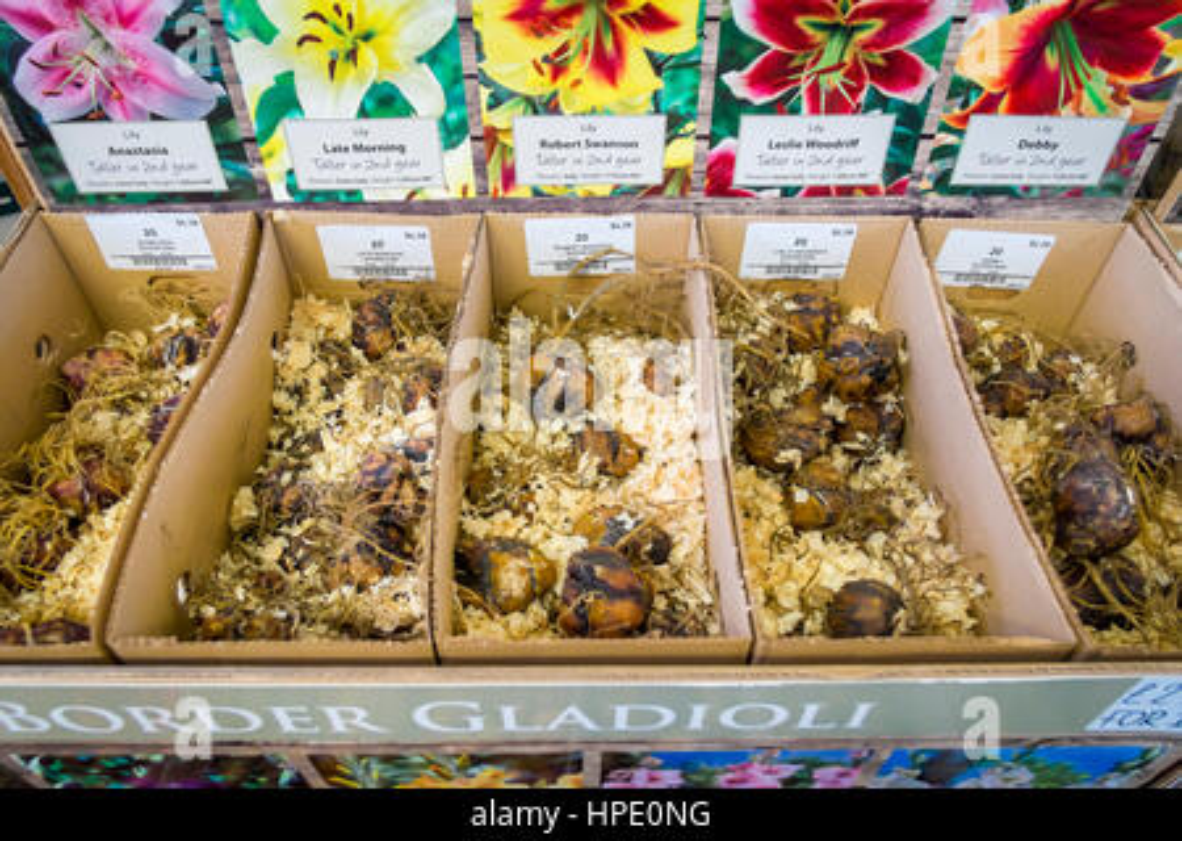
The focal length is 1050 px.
how long is the thing, the brown bulb near (626, 534)
In cm, please. -> 6.9cm
From the image, estimate how long the price label sticker near (153, 240) really is. In cm, please. -> 9.8cm
Along the viewing direction, how far away is the price label sticker near (153, 240)? In cm, please. -> 84.5cm
So how far away from us is the brown bulb near (626, 534) in this picture? In cm, please. -> 74.3cm
